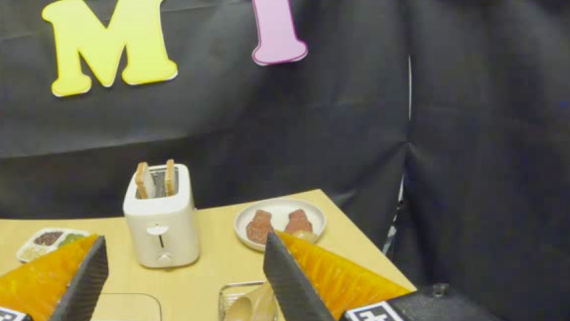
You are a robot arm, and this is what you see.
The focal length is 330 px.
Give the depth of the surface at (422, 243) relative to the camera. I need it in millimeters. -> 1059 millimeters
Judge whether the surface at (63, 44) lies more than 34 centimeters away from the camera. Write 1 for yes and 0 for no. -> 1
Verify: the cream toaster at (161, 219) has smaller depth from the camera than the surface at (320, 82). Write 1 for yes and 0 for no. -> 1
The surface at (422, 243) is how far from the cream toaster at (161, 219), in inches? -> 37.1 inches
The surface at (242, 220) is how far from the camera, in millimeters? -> 712 millimeters
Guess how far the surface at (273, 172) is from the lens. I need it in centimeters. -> 95.9 centimeters
